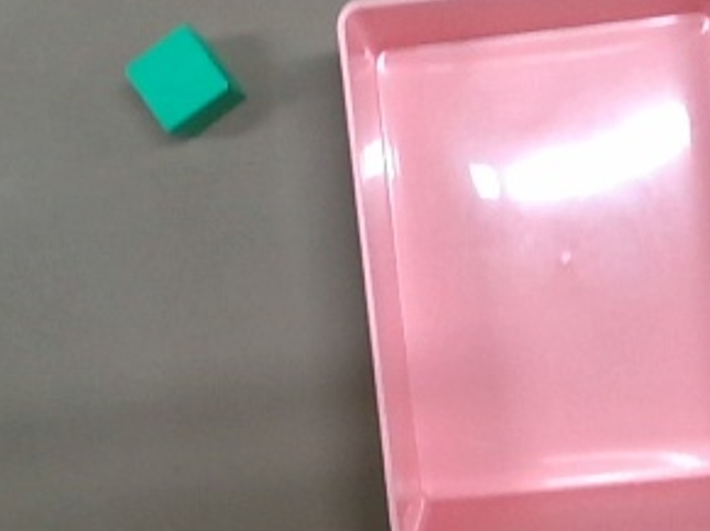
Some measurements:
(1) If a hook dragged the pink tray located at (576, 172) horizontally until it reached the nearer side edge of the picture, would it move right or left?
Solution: right
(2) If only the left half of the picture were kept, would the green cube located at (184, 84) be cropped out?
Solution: no
